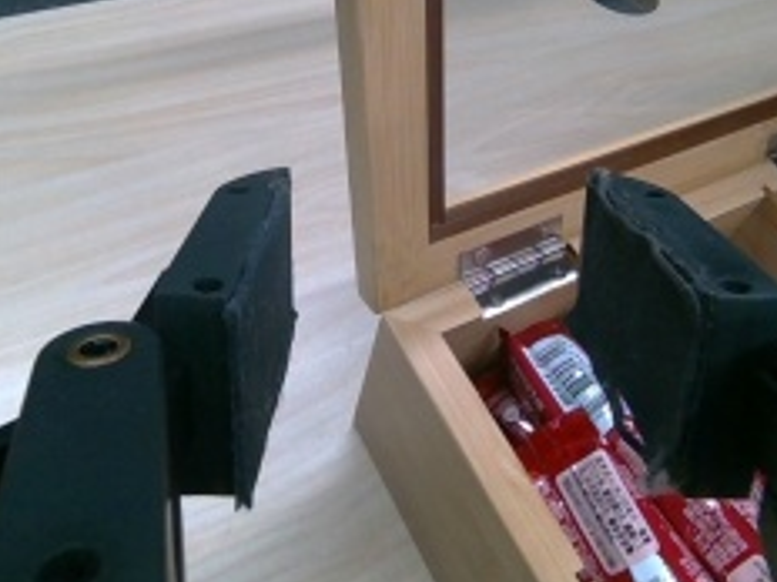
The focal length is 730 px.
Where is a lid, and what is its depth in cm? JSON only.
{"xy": [755, 51], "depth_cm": 24.9}
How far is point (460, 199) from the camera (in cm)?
20.5
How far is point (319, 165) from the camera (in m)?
0.334
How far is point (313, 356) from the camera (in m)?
0.272
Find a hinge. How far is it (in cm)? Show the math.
Pixel: (514, 269)
Endpoints: (505, 238), (532, 295)
Span in pixels = √((532 - 505)² + (295 - 238)²) = 63 px
Real span ≈ 1.9 cm
Distance from the camera = focal length × real span / span in pixels = 730 × 1.9 / 63 = 22.0 cm
